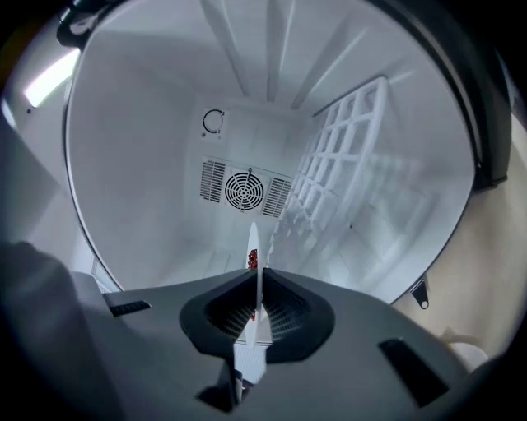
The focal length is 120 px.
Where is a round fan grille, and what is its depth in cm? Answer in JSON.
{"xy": [244, 189], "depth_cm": 24.8}
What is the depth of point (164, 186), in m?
0.189
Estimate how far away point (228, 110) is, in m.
0.191
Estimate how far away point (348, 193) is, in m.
0.081
